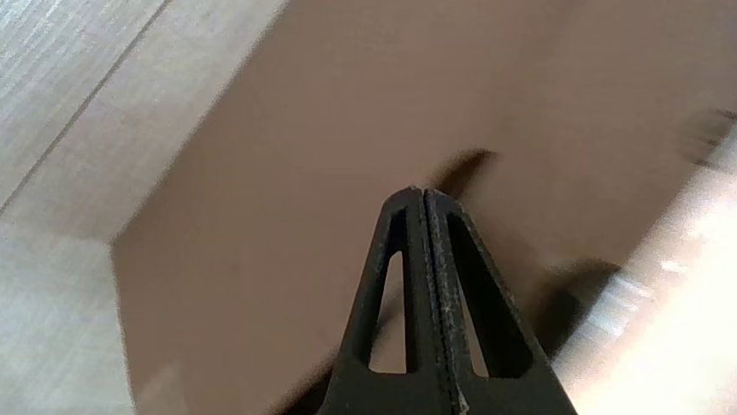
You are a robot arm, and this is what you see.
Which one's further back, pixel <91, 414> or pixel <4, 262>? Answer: Pixel <91, 414> is farther.
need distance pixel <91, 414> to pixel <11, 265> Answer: My estimate is 0.143 metres.
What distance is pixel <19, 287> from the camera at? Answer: Approximately 0.235 metres.
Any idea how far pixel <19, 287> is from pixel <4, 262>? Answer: ~0.018 metres
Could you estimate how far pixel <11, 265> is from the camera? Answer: About 0.226 metres.
